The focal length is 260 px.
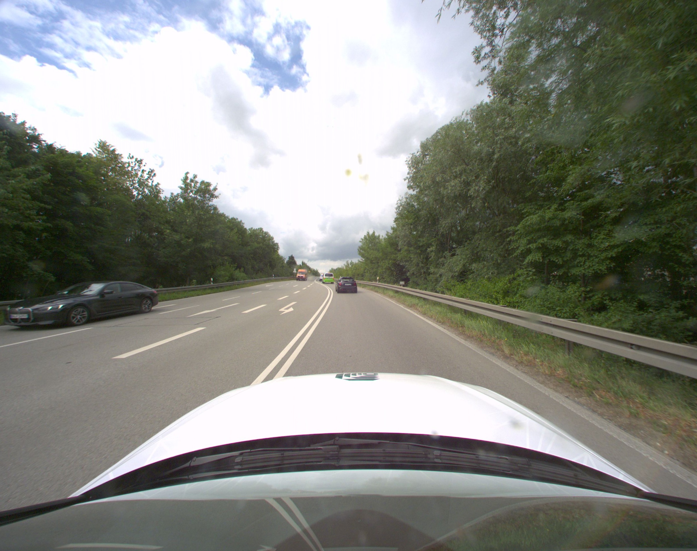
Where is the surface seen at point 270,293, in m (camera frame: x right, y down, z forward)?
(-7.38, 1.70, 23.27)

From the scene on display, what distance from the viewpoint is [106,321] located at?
9360 millimetres

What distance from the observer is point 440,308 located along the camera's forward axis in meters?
9.60

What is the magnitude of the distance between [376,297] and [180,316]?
35.2 ft

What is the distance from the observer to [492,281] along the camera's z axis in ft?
37.6

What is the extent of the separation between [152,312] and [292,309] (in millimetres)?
6393

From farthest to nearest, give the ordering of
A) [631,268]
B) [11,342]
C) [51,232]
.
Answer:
[51,232], [631,268], [11,342]

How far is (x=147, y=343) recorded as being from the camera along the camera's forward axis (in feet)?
19.9

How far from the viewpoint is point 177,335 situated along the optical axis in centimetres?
694

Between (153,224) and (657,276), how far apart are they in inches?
1567

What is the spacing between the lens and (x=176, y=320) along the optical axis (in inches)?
368

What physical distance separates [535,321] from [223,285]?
28.8m

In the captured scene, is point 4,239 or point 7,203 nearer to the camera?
point 7,203

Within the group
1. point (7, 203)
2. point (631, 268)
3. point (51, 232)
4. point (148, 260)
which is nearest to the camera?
point (7, 203)

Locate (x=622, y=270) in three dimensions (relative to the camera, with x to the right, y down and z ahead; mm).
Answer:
(13554, -168, 13116)

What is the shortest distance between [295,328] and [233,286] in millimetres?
24687

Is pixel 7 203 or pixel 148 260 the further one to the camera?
pixel 148 260

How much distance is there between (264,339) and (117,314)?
27.3 ft

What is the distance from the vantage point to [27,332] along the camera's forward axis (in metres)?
7.72

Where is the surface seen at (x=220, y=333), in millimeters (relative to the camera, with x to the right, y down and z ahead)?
(-3556, 1574, 6972)

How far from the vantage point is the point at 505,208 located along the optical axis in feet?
43.5

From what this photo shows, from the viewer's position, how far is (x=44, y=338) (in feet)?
22.2
